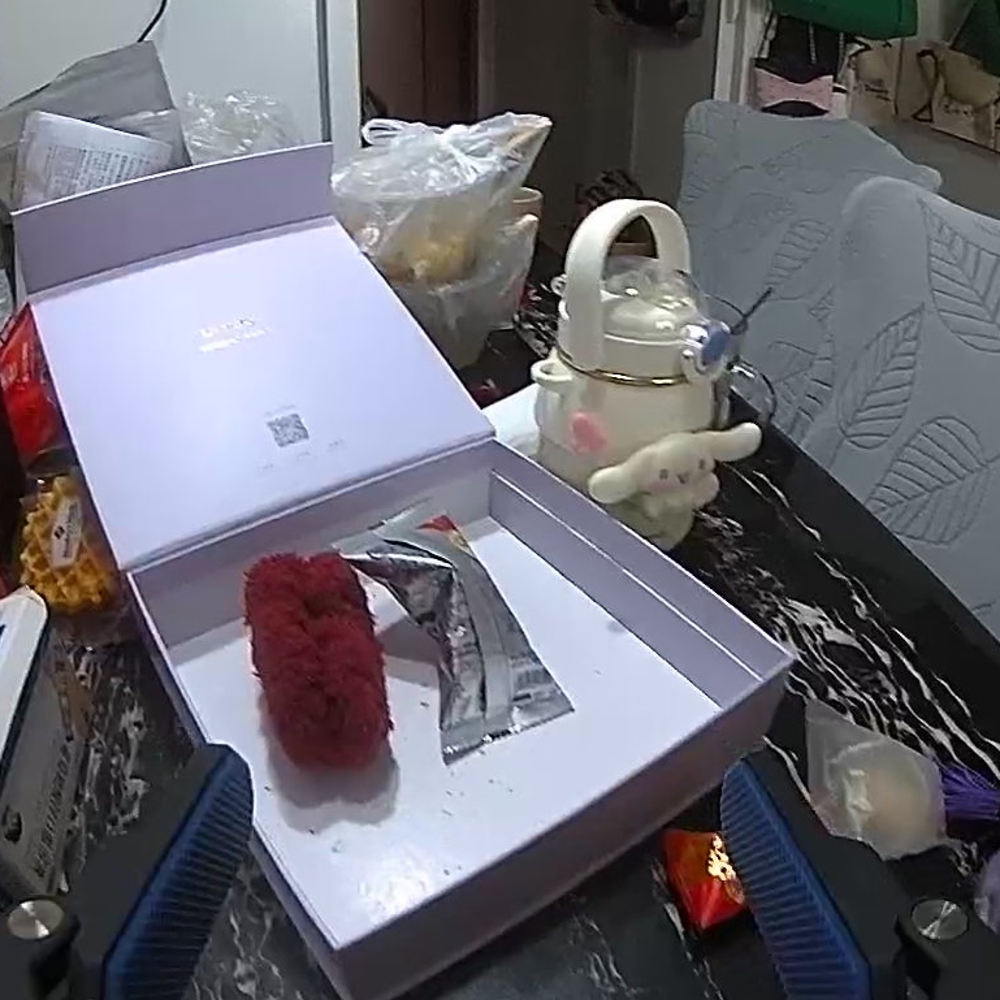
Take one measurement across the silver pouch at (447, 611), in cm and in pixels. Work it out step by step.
Real size ≈ 11.7 cm
Edges: (399, 517), (511, 735)
Size in pixels = √((511 − 399)² + (735 − 517)²) = 245 px
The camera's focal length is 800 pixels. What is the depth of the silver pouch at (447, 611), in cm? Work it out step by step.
Distance from the camera = focal length × real size ÷ size in pixels = 800 × 11.7 ÷ 245 = 38.2 cm
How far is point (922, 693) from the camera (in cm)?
37.6
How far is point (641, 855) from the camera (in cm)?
31.0
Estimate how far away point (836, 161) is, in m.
0.815
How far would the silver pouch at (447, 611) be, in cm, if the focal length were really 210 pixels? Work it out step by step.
Distance from the camera = focal length × real size ÷ size in pixels = 210 × 11.7 ÷ 245 = 10.0 cm
